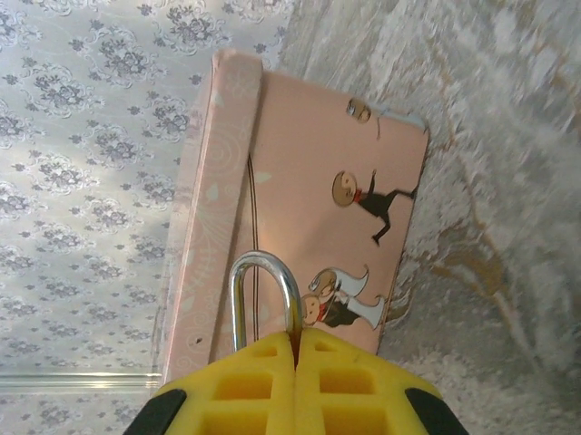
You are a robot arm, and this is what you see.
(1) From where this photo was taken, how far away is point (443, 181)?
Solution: Approximately 13.0 centimetres
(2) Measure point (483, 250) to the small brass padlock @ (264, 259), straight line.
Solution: Approximately 6.8 centimetres
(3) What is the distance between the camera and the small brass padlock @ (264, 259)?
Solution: Approximately 9.7 centimetres
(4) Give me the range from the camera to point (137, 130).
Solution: Approximately 43.7 centimetres
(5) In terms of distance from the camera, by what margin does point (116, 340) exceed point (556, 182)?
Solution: Approximately 58.3 centimetres
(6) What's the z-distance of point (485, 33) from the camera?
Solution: Approximately 12.1 centimetres
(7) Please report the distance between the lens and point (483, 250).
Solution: Approximately 10.9 centimetres
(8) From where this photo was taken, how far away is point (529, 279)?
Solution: Approximately 9.4 centimetres
